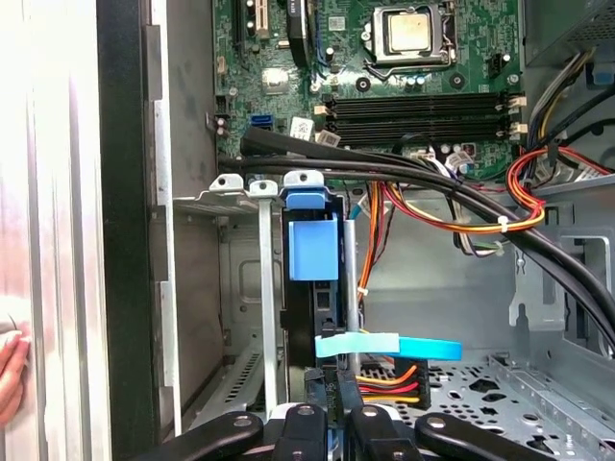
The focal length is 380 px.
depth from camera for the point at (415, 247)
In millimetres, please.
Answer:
~320 millimetres.
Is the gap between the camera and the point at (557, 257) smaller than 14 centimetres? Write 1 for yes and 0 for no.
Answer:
0
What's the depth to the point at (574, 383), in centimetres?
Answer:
~24.9 centimetres.
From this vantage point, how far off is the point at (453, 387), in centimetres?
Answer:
~26.9 centimetres.
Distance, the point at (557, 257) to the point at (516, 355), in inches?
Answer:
~5.5 inches.
